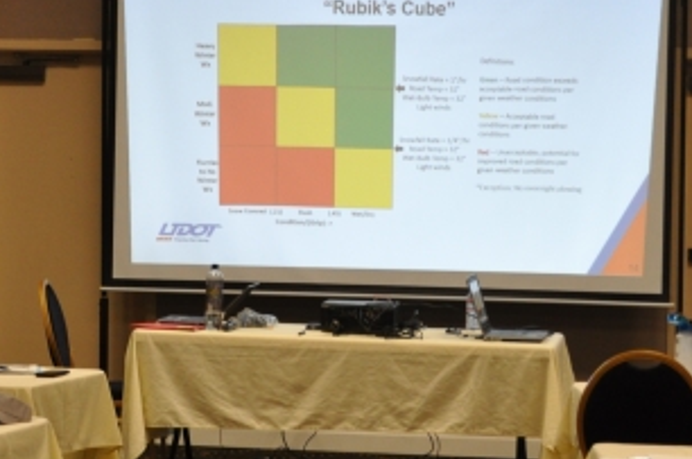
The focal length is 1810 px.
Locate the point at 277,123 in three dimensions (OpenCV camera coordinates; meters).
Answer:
(-0.34, -0.53, 8.95)

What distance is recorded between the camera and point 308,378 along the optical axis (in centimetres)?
734

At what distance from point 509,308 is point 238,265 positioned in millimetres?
1383

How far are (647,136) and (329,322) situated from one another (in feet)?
7.01

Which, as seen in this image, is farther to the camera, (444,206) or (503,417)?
(444,206)

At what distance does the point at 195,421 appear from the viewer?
7.40 m

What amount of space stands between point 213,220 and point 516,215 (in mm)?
1492

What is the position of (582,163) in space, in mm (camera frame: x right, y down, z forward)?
(1139, -318, 8859)

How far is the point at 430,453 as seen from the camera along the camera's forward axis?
9.07 m

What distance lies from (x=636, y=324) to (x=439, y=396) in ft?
7.00

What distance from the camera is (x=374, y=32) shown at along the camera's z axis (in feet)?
29.2

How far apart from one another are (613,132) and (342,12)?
1438 mm

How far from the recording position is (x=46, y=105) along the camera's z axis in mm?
9377

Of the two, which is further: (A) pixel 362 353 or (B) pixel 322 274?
(B) pixel 322 274

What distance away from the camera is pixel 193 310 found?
30.4 ft

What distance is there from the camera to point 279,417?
7371mm

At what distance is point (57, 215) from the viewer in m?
9.42

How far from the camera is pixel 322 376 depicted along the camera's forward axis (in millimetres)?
7331

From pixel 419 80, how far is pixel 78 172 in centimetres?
187

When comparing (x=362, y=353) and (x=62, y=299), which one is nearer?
(x=362, y=353)

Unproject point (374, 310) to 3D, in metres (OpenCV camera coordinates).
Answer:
(0.12, 0.34, 7.52)
